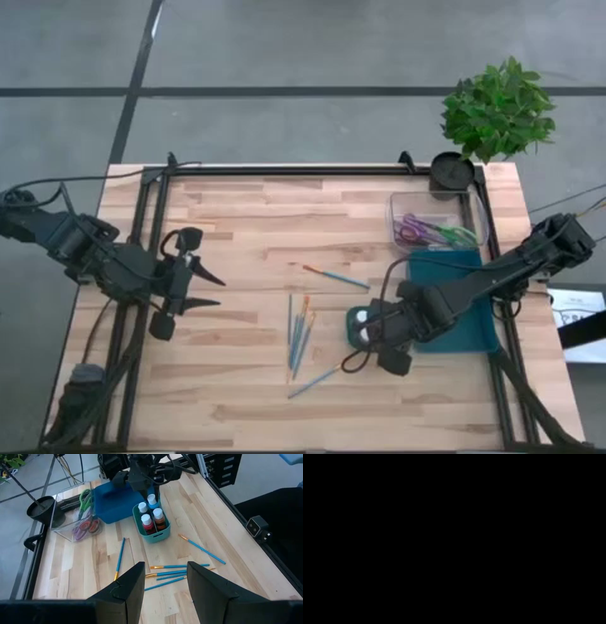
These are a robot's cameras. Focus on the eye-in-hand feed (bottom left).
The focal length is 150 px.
- To center the gripper on the small teal caddy @ 152,535, go left or right?
- Left
- How far in front of the end effector tip, along its axis, is the small teal caddy @ 152,535 in cm? Roughly is fine.
- 35 cm
